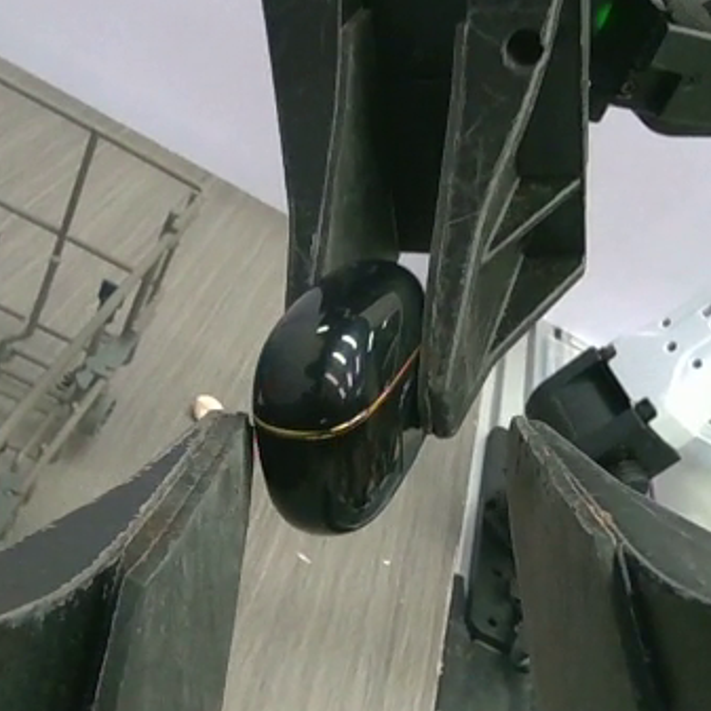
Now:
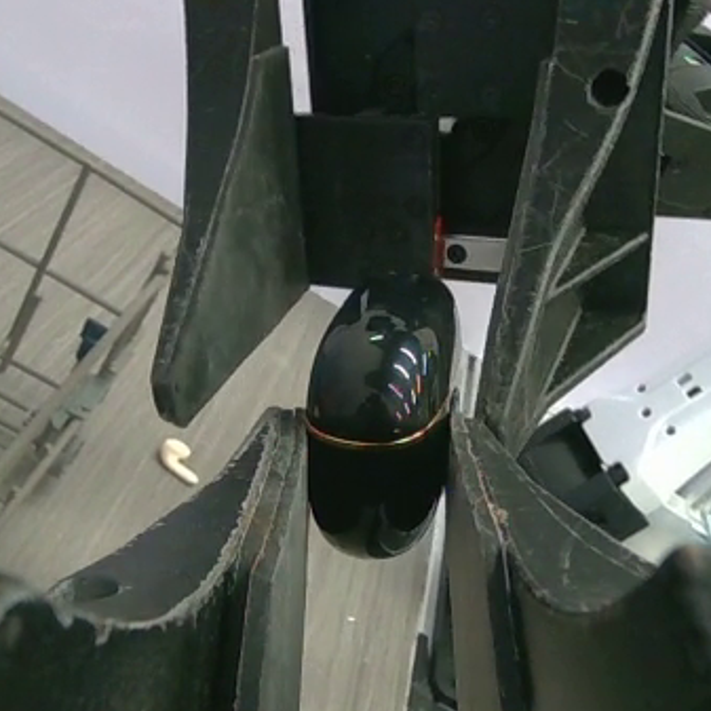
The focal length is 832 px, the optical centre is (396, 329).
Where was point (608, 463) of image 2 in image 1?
[635, 399]
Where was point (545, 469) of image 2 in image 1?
[572, 409]
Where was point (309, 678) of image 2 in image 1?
[344, 619]
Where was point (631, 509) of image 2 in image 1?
[661, 444]
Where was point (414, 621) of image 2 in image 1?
[450, 563]
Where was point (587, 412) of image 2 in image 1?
[612, 350]
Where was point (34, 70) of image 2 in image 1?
[57, 44]
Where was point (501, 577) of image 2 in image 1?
on the gripper
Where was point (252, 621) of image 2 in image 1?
on the gripper
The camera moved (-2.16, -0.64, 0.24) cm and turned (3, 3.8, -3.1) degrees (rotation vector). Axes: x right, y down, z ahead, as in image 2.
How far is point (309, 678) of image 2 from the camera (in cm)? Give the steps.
Match in image 1: (344, 619)
Lens distortion: small
Without the rotation = (344, 619) rotated by (-3, -3.8, 3.1) degrees = (269, 666)
Parallax in x = 269 - 309 = -40 px
Pixels from centre = 269 - 396 = -127 px
Depth = (focal length · move right - pixels from centre · move ahead) / parallax = (832 · (-2.16) - (-127) · 0.24) / (-40) = (-1797.12 - (-30.48)) / (-40) = -1766.64 / (-40) = 44.2 cm
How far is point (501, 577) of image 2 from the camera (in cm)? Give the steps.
Match in image 1: it moves with the camera, so can't triangulate
Depth by eye ≈ 7.8 cm
